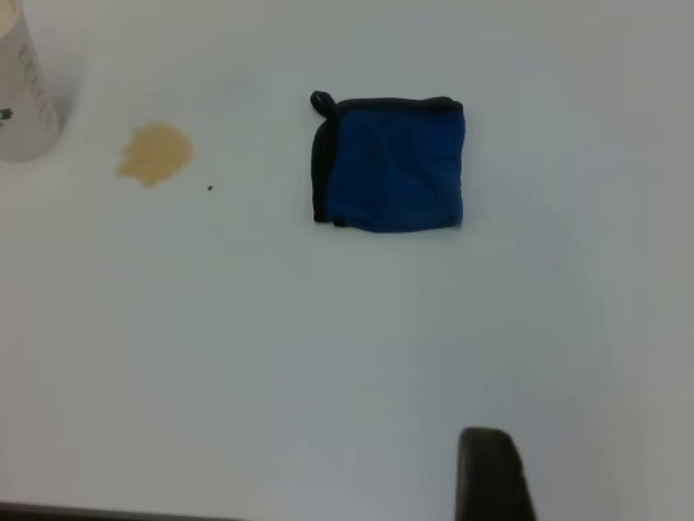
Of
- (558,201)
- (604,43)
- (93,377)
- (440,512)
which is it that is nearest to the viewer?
(440,512)

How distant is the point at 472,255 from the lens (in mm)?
549

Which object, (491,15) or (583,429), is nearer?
(583,429)

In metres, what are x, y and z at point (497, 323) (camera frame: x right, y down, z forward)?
(0.098, 0.041, 0.522)

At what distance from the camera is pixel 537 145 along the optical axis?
1.957 ft

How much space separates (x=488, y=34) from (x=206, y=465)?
1.338 ft

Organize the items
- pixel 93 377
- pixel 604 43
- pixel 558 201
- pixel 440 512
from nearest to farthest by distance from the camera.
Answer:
1. pixel 440 512
2. pixel 93 377
3. pixel 558 201
4. pixel 604 43

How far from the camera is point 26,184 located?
1.956ft

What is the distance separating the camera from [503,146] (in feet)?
1.959

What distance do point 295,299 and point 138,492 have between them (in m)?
0.156

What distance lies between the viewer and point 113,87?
0.644 metres

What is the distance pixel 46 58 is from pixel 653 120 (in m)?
0.485

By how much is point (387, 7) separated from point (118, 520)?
455mm

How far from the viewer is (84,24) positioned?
26.86 inches

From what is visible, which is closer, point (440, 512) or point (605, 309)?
point (440, 512)

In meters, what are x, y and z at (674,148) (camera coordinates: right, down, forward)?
(0.239, -0.081, 0.589)

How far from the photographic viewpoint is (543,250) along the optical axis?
550 millimetres

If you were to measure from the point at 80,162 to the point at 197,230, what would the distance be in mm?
114

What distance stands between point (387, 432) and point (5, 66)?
34.4 centimetres

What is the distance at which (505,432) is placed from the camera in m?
0.484

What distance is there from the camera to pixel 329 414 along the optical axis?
1.621ft

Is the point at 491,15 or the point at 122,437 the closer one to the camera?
the point at 122,437

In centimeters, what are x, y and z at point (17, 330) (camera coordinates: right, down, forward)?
(-21.9, 4.6, 53.3)
